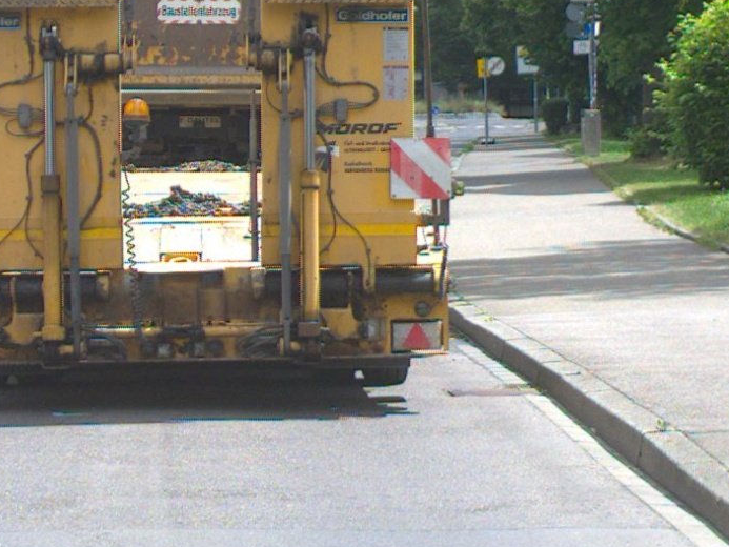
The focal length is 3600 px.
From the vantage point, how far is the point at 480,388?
779 inches

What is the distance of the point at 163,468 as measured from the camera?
1542 cm

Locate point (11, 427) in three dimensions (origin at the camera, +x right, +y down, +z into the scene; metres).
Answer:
(-1.68, 0.73, 17.12)

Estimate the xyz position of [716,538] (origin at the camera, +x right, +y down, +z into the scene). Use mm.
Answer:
(1282, 954, 13223)

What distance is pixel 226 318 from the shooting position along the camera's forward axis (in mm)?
16683

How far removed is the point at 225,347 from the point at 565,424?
1824 mm

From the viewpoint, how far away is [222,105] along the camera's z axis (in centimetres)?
2732

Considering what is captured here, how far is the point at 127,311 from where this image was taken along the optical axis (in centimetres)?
1643

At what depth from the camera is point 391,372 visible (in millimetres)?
16686

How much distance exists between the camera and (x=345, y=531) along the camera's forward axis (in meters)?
13.5

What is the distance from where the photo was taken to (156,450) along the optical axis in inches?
631

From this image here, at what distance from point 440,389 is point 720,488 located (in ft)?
14.8

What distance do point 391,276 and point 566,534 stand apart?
346 centimetres

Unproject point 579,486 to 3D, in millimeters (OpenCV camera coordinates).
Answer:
(871, 862, 14772)

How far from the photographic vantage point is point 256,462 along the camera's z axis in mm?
15621
